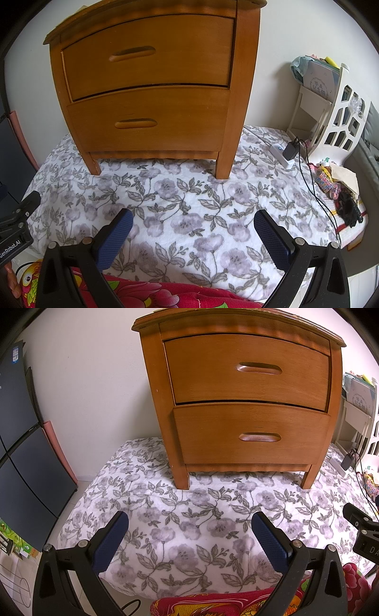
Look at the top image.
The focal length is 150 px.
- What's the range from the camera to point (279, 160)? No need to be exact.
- 0.50 meters.
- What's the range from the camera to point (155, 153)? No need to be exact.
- 0.39 meters.
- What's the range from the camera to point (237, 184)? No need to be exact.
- 0.43 meters.
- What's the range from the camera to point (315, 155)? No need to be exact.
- 0.48 meters.
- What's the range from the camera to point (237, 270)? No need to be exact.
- 0.26 meters.
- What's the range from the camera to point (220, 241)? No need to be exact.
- 0.31 meters.
